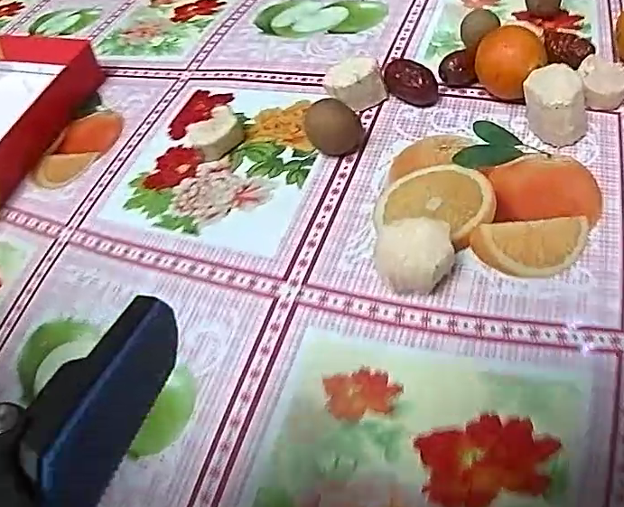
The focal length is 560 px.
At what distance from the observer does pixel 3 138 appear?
0.263 metres

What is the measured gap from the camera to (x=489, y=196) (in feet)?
0.698

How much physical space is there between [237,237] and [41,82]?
224mm

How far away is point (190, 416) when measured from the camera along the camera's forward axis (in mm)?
184

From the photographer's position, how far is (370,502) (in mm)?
155

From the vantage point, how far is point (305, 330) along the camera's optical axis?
0.196m

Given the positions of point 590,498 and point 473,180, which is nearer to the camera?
point 590,498

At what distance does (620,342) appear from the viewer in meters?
0.163

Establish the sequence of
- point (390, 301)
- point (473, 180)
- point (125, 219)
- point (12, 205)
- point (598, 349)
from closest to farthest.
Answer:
point (598, 349)
point (390, 301)
point (473, 180)
point (125, 219)
point (12, 205)

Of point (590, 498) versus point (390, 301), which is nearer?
point (590, 498)

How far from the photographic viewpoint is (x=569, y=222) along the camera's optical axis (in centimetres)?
19.6

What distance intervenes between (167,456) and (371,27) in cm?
24.9

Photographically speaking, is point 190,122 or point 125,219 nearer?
point 125,219

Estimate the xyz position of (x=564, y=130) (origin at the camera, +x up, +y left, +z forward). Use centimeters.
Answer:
(4.9, -10.5, 21.1)

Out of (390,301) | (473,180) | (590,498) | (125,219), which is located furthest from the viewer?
(125,219)

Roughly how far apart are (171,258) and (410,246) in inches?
3.99

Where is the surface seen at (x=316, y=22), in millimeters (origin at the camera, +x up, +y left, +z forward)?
(139, 0, 317)

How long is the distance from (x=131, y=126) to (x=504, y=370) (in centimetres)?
22.9

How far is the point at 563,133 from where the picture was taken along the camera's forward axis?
0.695ft

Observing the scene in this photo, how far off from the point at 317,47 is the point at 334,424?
0.697 ft

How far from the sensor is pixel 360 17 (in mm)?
311

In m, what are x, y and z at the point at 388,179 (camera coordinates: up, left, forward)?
(0.031, -0.032, 0.230)

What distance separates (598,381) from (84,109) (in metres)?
0.308
